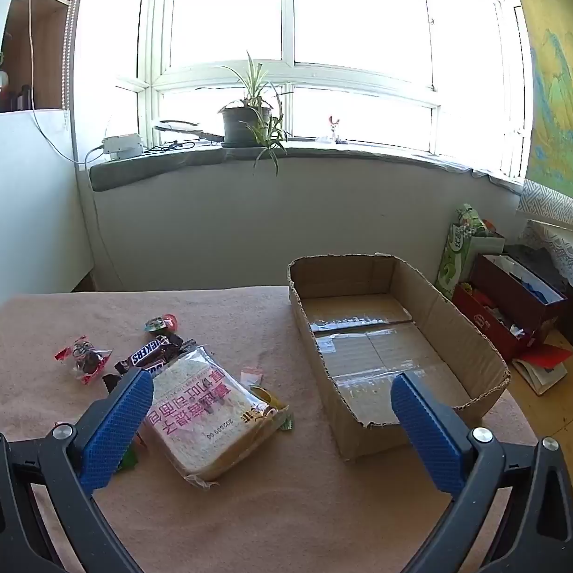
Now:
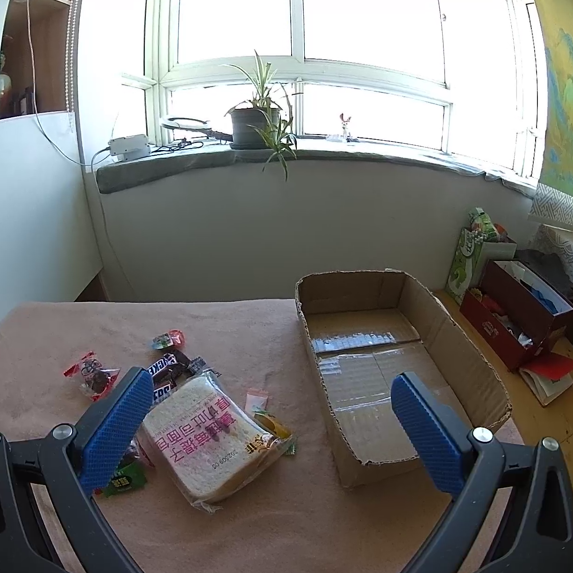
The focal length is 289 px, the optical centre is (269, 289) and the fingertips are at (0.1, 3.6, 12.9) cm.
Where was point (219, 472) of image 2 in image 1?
[214, 445]
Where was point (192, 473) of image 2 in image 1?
[185, 447]
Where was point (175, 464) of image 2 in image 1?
[167, 438]
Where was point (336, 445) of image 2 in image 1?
[335, 415]
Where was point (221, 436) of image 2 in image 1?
[216, 408]
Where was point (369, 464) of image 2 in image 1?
[371, 426]
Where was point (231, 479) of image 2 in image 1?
[226, 452]
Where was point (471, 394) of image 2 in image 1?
[468, 368]
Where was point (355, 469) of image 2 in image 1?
[357, 435]
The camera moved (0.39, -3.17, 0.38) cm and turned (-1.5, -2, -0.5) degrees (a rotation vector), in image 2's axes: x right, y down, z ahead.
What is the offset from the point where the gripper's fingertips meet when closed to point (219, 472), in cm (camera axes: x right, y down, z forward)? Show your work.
In image 1: (214, 445)
Lens distortion: too large to triangulate
Estimated depth ≈ 18.0 cm
Right of the camera ≈ -3.7 cm
Down from the camera ≈ 13.6 cm
Offset = (right, down, depth) - fingertips = (-3.7, 13.6, 18.0) - (0.1, 3.6, 12.9) = (-3.8, 10.0, 5.1) cm
Would closing now pinch that exact spot? no
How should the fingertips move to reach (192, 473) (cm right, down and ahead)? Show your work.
In image 1: (185, 447)
Lens distortion: too large to triangulate
Estimated depth ≈ 17.8 cm
Right of the camera ≈ -5.8 cm
Down from the camera ≈ 13.7 cm
Offset = (right, down, depth) - fingertips = (-5.8, 13.7, 17.8) - (0.1, 3.6, 12.9) = (-5.9, 10.1, 4.9) cm
Would closing now pinch that exact spot? no
